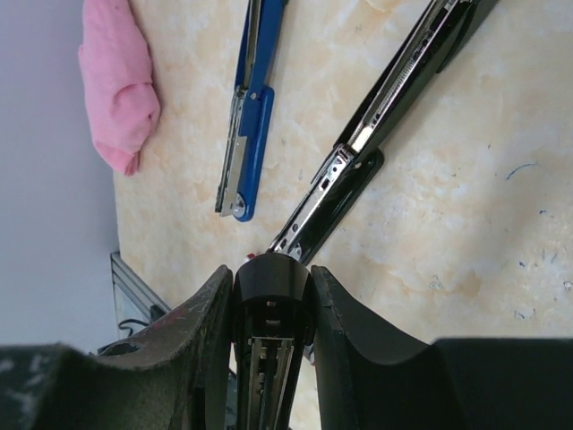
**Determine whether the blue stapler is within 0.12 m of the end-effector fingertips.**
no

